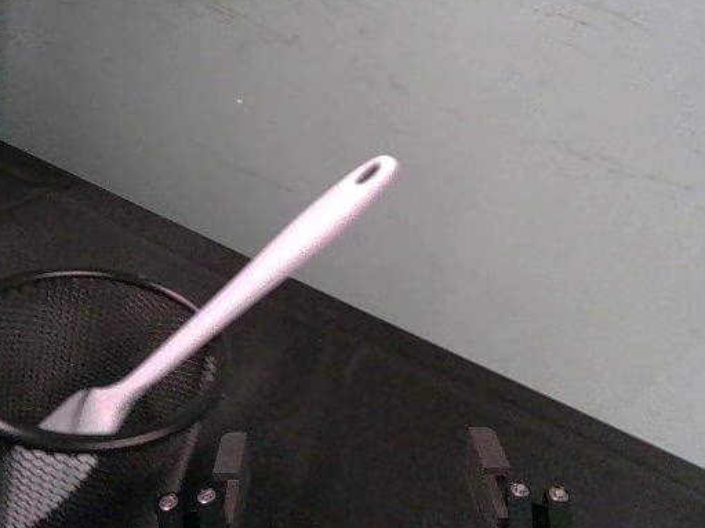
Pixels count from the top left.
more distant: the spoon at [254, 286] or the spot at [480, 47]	the spot at [480, 47]
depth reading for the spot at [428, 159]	69 cm
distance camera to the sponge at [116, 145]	sponge not visible
